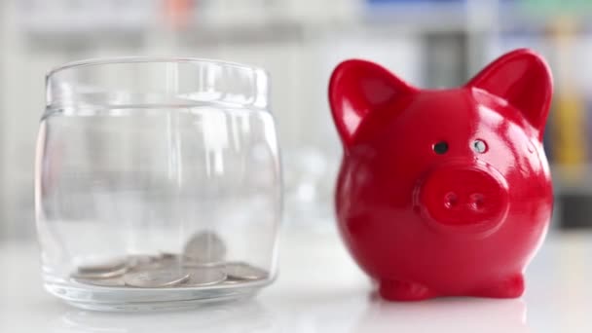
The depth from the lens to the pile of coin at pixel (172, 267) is 0.391 m.
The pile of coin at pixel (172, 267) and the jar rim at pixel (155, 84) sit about 0.072 m from each other.
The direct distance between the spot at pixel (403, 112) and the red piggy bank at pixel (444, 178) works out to 0.036 m.
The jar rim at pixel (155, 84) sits 0.406 m from the camera.
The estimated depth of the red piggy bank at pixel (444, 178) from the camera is 0.366 m.
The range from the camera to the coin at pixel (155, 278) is 0.372 m.
